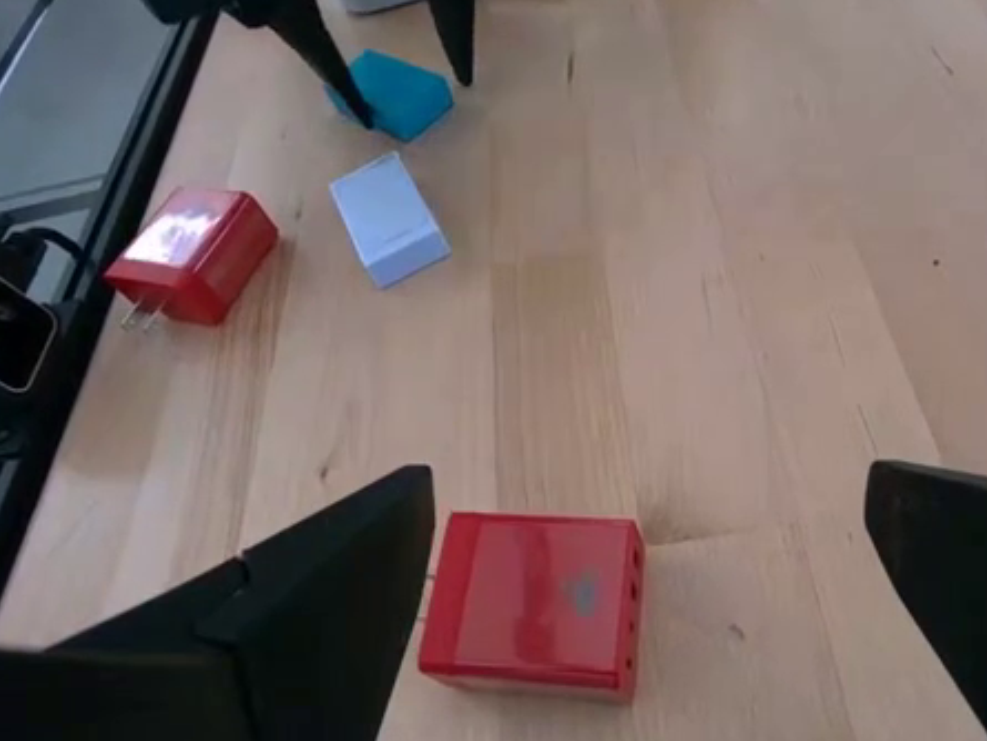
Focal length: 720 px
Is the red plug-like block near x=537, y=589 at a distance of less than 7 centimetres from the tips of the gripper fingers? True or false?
False.
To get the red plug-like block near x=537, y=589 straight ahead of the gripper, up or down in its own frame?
Down.
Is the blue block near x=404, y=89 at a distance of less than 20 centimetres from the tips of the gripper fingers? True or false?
False.
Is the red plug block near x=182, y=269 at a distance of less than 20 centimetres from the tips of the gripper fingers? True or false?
False.
